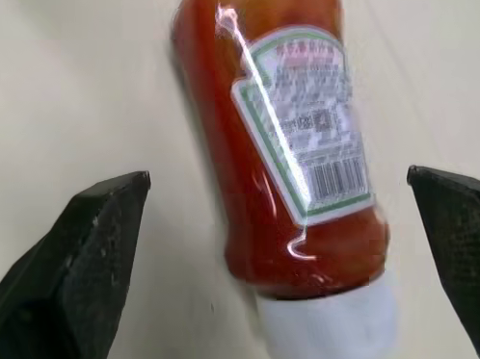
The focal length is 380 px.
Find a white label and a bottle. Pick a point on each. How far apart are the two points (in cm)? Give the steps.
White label: pixel (294, 99), depth: about 12.5 cm
Bottle: pixel (257, 37), depth: about 12.7 cm
Difference in the image plane: about 2.4 cm
Depth difference = 12.7 - 12.5 = 0.2 cm
Distance = sqrt(difference in the image plane^2 + depth difference^2) = sqrt(2.4^2 + 0.2^2) = 2.4 cm
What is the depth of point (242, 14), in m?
0.129
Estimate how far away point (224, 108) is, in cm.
12.9
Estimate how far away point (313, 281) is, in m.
0.118
